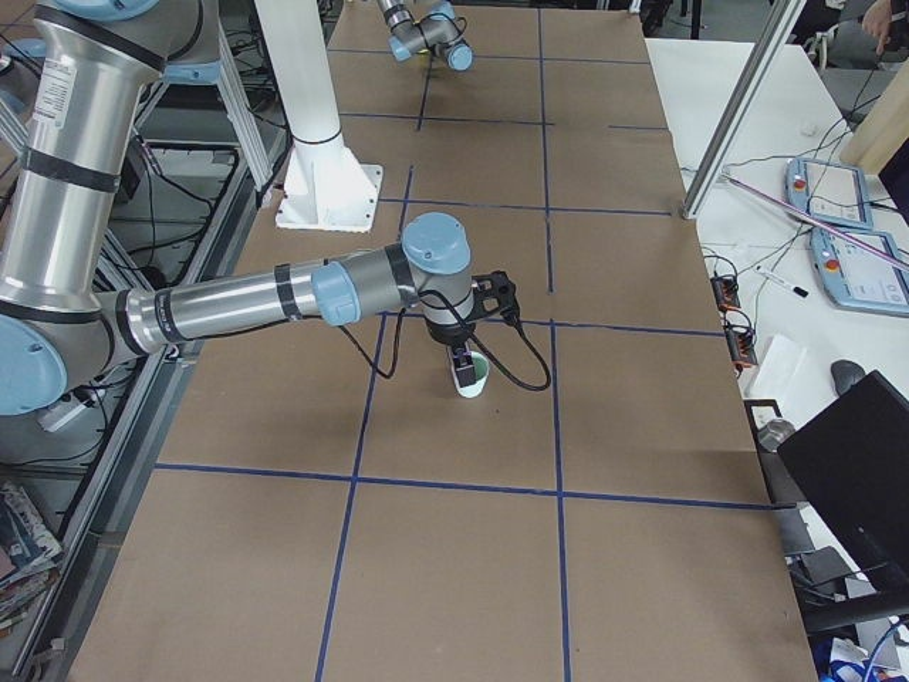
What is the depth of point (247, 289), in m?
0.722
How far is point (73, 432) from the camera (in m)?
1.864
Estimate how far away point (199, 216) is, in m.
2.478
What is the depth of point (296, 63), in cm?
110.7
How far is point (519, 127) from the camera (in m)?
1.693
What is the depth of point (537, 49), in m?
1.980
